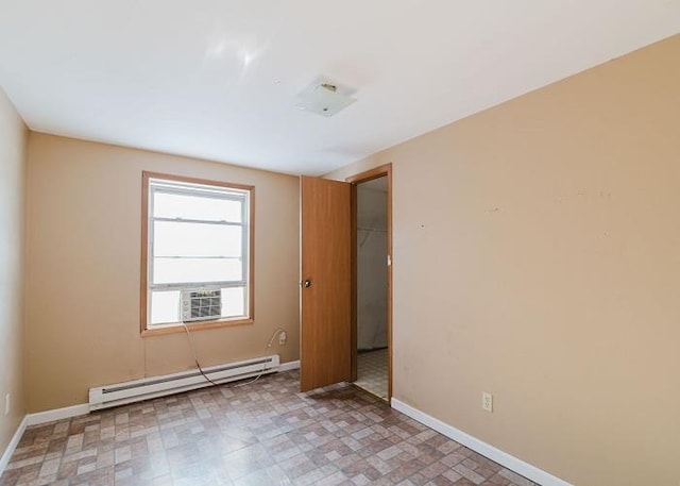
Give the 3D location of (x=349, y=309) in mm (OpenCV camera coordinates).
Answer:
(96, 711, 3471)

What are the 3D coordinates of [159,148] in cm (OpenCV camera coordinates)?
(-168, -88, 305)

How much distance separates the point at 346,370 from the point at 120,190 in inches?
110

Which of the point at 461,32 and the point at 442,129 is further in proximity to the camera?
the point at 442,129

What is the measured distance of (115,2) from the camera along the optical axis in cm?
129

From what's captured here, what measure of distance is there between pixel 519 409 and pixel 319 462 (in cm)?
128

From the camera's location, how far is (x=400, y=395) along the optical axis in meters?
2.80

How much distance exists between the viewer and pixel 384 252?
5031 millimetres

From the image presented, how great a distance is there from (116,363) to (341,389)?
206cm

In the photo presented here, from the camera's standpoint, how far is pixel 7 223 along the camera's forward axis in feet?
6.98

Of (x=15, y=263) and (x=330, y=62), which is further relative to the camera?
(x=15, y=263)

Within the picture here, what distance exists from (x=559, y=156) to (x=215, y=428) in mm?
2964

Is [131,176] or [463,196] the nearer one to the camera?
[463,196]

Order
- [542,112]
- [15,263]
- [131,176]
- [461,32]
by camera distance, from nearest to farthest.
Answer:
[461,32] < [542,112] < [15,263] < [131,176]

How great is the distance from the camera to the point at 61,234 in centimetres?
271

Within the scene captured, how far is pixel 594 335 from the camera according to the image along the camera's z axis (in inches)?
66.7

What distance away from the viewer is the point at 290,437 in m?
2.35

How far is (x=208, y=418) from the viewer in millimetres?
2637

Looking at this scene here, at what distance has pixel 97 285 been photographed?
9.32ft

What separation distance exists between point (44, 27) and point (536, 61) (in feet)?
7.62

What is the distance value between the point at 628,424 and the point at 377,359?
9.48 ft

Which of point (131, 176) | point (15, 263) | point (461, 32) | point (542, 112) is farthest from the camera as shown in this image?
point (131, 176)

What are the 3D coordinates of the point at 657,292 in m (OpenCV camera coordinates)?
(1.45, 0.23, 1.50)
